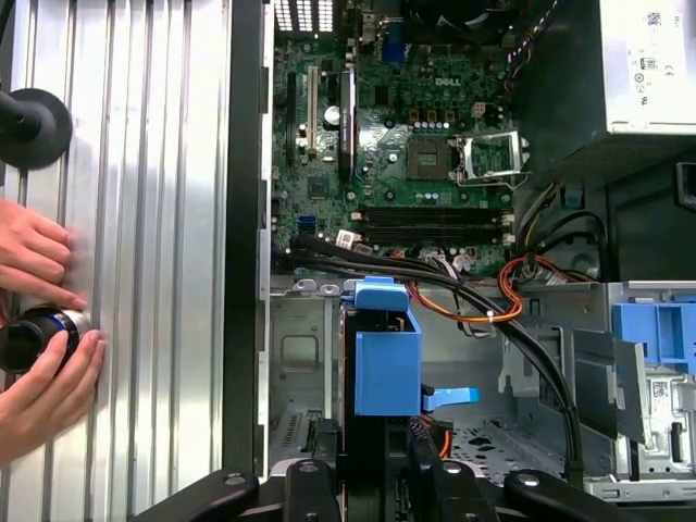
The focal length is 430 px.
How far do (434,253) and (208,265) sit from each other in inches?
8.84

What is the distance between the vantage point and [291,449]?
307 mm

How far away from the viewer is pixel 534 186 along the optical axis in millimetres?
441

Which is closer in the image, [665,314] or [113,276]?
[665,314]

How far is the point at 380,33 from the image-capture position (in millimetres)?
427

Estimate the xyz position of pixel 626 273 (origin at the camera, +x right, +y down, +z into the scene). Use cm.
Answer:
(27.3, 0.7, 41.7)

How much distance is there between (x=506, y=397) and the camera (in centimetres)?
43.6

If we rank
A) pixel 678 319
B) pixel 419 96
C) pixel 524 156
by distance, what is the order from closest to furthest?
pixel 678 319 → pixel 524 156 → pixel 419 96

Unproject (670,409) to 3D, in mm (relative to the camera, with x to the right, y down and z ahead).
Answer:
(213, 95, 281)

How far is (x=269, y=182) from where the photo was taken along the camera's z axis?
0.906 ft

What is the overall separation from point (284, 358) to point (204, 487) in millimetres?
330

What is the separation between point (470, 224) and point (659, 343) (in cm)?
19.6

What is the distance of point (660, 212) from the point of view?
1.229 feet

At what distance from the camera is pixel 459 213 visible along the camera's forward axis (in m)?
0.428

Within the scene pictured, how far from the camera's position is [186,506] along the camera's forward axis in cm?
9.2

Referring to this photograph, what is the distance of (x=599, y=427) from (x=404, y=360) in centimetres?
24.6

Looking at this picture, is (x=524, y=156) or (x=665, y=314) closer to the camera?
(x=665, y=314)

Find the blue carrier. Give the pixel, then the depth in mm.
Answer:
[386,364], 127 mm
